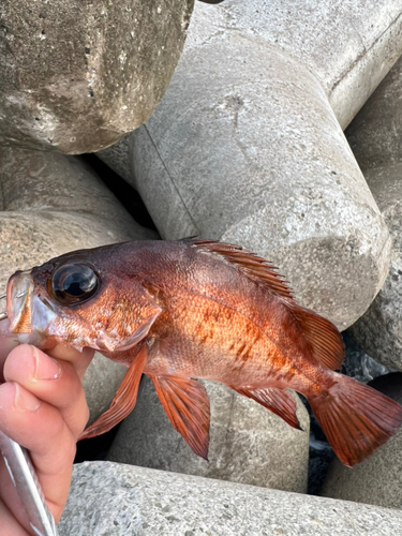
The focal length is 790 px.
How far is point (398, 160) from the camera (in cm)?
266.7
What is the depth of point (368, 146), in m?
2.756
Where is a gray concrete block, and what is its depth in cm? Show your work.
Pixel: (265, 174)
Opposite edges: (175, 75), (372, 298)
Apparent size = √((372 - 175)² + (298 - 75)²) = 298 px
Actual size ≈ 75.0 cm
Depth = focal length · actual size / apparent size = 790 · 75.0 / 298 = 198.8 cm
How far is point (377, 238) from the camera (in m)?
1.927
